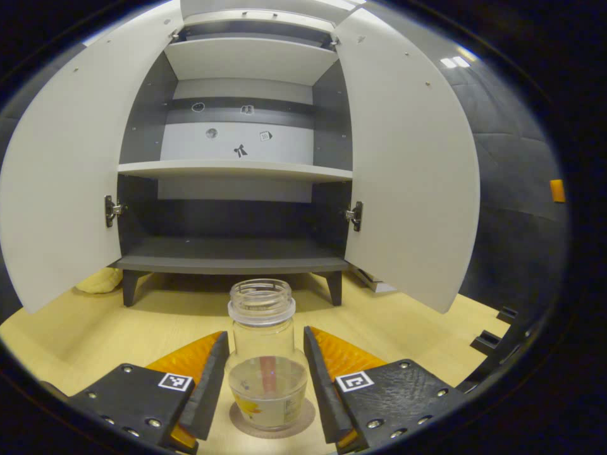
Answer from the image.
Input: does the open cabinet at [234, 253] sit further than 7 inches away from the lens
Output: yes
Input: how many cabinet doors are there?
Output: there are two cabinet doors.
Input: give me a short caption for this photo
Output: gripper at a clear jar facing an open cabinet
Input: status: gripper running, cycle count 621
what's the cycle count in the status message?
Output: 621 cycles
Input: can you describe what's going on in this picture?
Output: a gripper with black and orange fingers is positioned around a clear jar on a light wood-look surface. behind it is a grey and white cabinet with its doors wide open and its shelves mostly bare. the view is through a round fisheye lens with dark edges.
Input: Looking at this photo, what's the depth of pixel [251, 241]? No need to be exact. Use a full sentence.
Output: The estimated depth of pixel [251, 241] from the camera is 21 inches.
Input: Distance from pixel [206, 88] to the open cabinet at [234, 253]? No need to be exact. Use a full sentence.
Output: A string stretched from the open cabinet at [234, 253] to pixel [206, 88] would measure 26 inches.
